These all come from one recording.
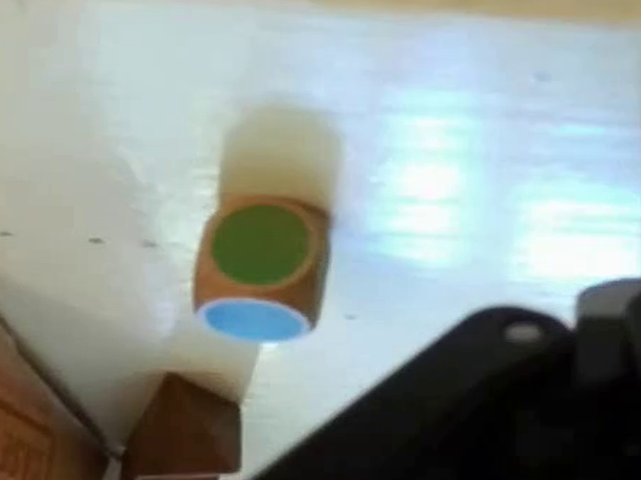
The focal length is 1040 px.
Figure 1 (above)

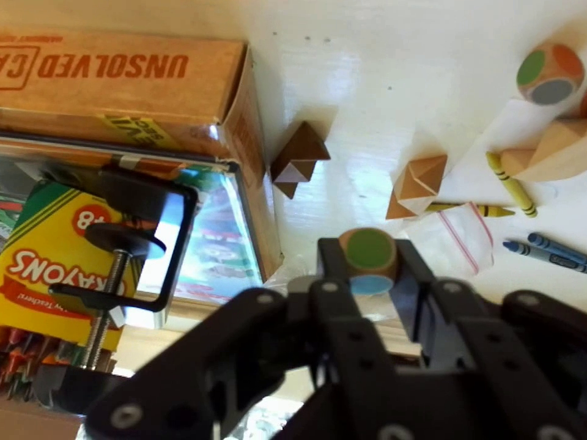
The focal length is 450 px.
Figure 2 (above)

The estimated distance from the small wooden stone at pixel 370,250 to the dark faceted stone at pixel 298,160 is 5.0 inches.
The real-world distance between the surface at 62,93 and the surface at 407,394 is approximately 8.1 inches.
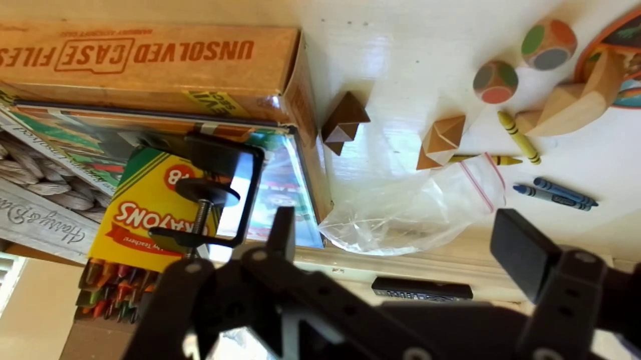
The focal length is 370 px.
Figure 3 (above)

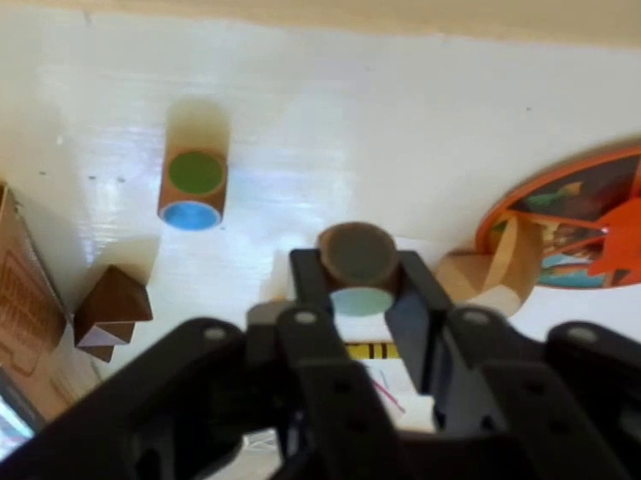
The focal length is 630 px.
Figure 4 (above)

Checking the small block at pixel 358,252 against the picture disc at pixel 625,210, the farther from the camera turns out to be the picture disc.
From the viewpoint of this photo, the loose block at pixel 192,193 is 7.0 inches away.
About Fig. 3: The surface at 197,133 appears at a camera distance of 9.5 inches.
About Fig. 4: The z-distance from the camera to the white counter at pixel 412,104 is 7.0 inches.
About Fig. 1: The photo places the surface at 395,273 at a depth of 8.1 inches.
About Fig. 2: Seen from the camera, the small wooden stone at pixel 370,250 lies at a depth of 6.3 inches.
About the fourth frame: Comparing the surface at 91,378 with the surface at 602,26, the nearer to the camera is the surface at 602,26.
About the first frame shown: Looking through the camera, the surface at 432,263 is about 7.9 inches away.
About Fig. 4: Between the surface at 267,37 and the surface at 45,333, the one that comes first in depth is the surface at 267,37.
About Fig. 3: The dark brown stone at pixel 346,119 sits 10.9 inches from the camera.
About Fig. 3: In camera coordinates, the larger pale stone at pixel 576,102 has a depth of 8.6 inches.
